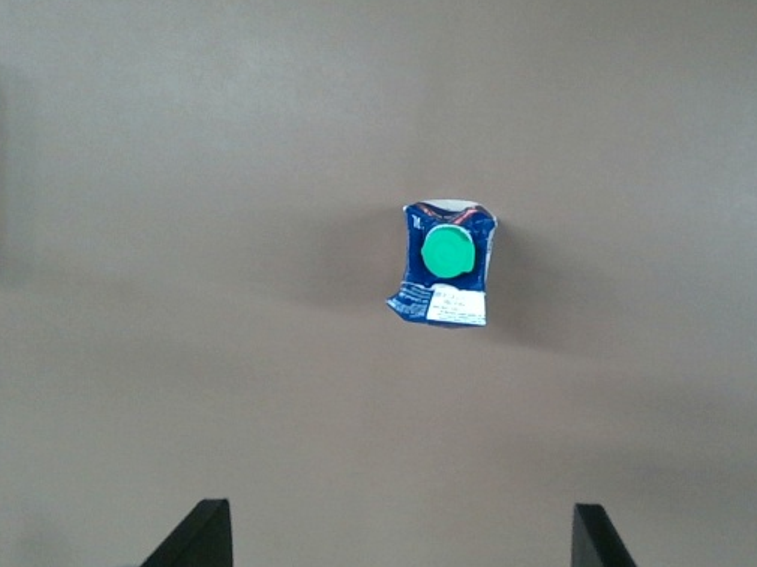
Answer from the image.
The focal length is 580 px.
[request] Measure the gap from the fingertips to the carton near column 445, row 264.
[reply] 22.3 cm
